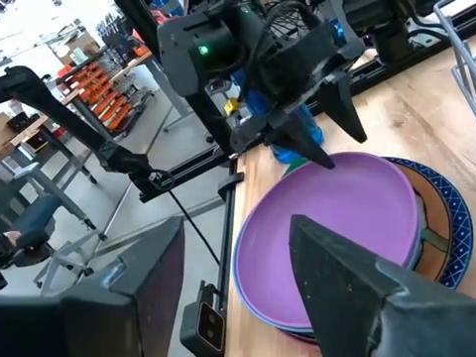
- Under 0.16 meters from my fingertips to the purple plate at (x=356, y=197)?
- Nope
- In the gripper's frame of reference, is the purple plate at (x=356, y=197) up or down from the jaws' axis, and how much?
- 0.080 meters down
